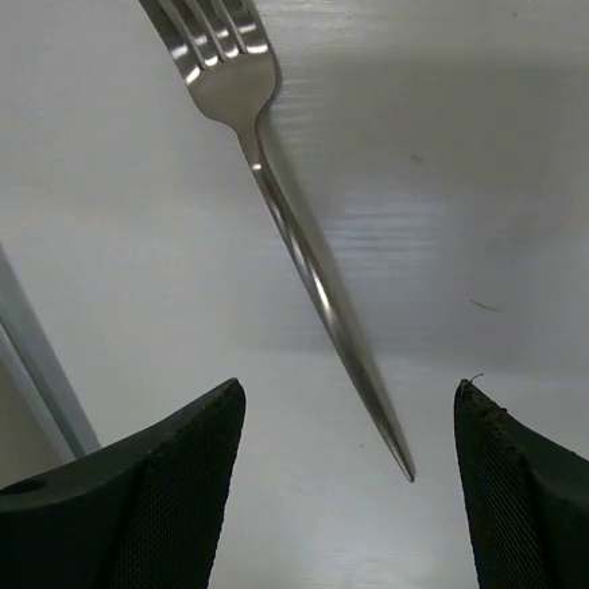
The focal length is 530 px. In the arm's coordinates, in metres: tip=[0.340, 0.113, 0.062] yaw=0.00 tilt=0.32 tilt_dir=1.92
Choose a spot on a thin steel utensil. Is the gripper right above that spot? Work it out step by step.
Thin steel utensil: pixel (214, 39)
Going straight down, the gripper lands at: (366, 301)
Gap right in the picture: about -0.041 m
Gap up in the picture: about 0.083 m
Picture right, in the arm's axes = (cos(yaw), sin(yaw)) = (cos(0.00), sin(0.00)) = (1.000, 0.000)
Picture up, in the arm's axes = (-sin(yaw), cos(yaw)) = (0.000, 1.000)
Move = gap right * picture right + gap up * picture up = -0.041 * (1.000, 0.000) + 0.083 * (0.000, 1.000) = (-0.041, 0.083) m
Target = tip + move = (0.340, 0.113) + (-0.041, 0.083) = (0.299, 0.196) m
Length of the move = sqrt((-0.041)^2 + 0.083^2) = 0.093 m
Lined up (within 0.02 m)? 0.093 >= 0.02, so no
